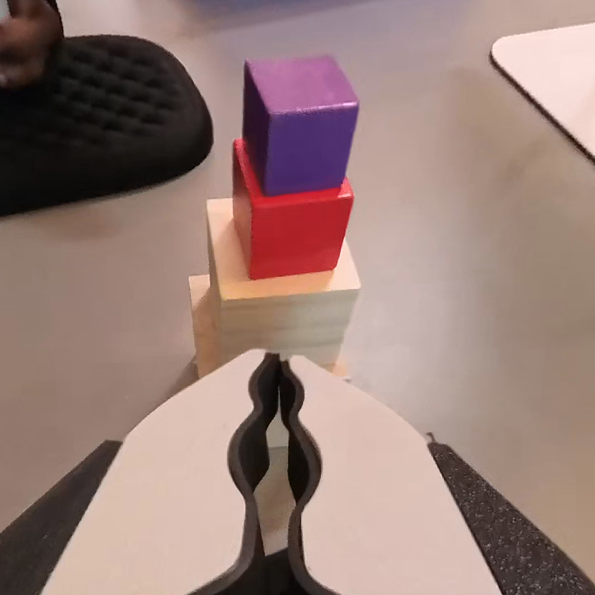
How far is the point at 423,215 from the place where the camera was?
30.7 centimetres

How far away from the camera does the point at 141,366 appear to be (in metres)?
0.222

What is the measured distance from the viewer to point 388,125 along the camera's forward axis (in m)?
0.359

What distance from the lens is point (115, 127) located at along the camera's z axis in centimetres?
29.7

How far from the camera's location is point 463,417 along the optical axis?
22.3 centimetres
